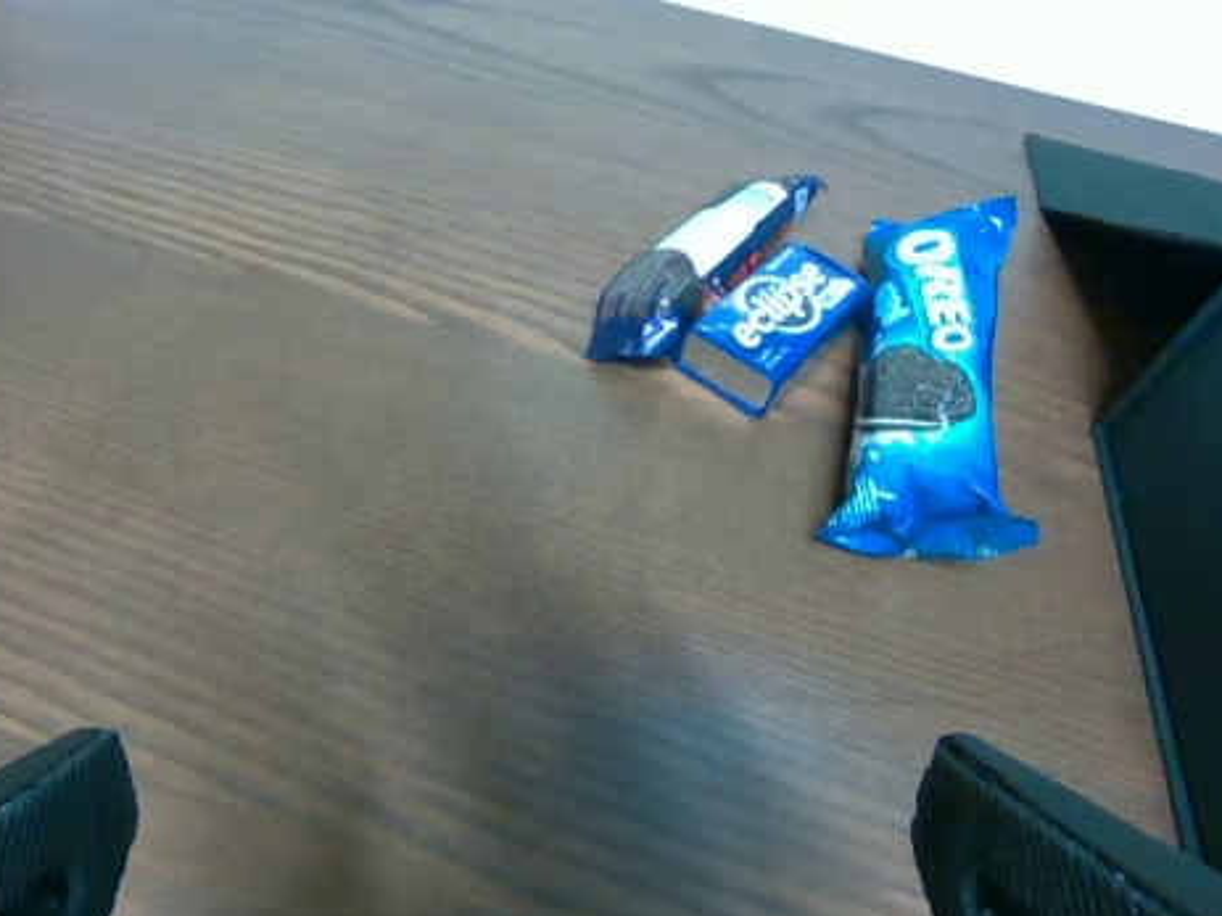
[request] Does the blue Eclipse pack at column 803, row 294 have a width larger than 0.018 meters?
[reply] Yes
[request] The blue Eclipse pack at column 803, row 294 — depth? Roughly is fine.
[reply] Roughly 32 centimeters.
